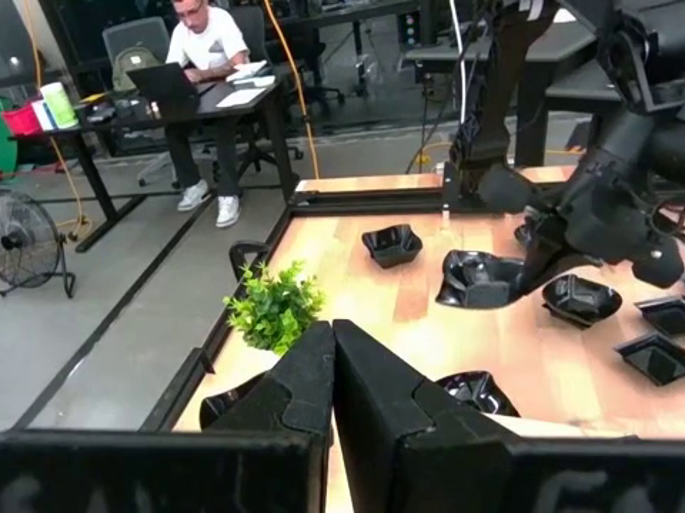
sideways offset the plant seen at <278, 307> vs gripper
Left 2.2 cm.

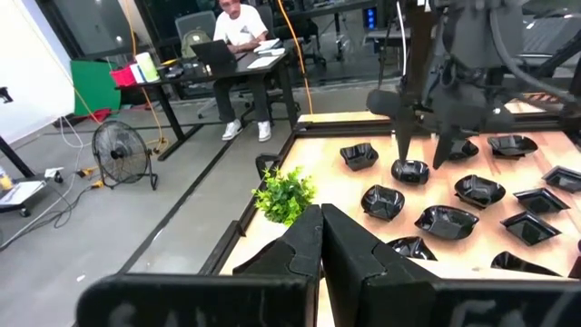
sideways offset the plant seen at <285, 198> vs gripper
Left 2.6 cm.

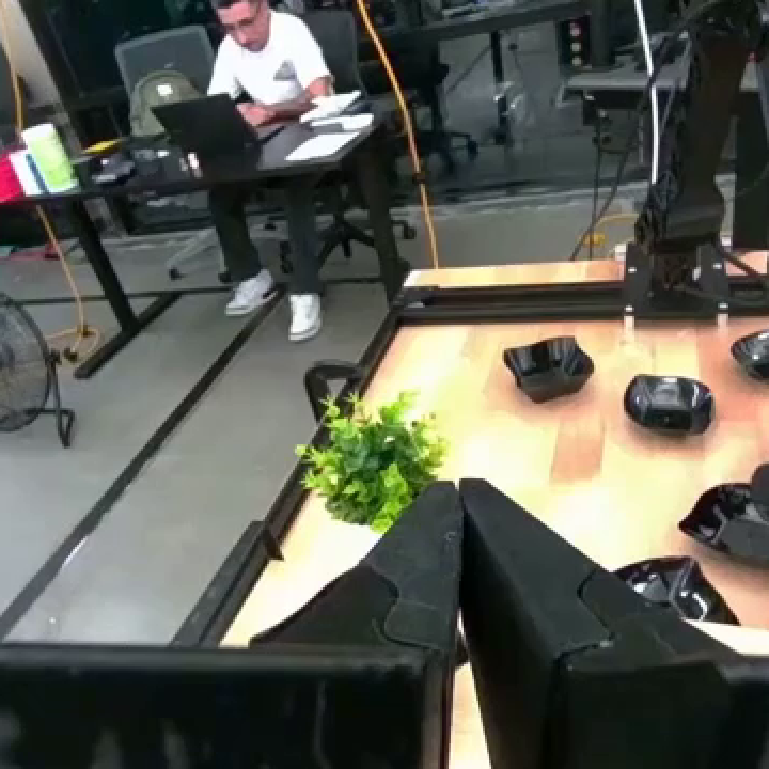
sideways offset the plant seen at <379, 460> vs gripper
Left 2.2 cm.

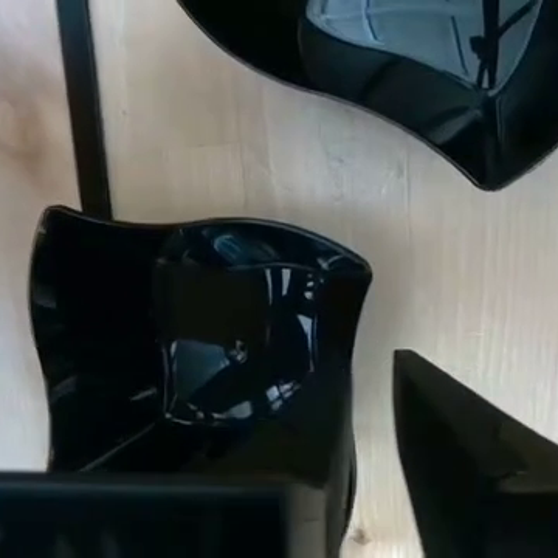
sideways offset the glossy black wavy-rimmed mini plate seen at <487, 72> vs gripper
Right 2.6 cm.

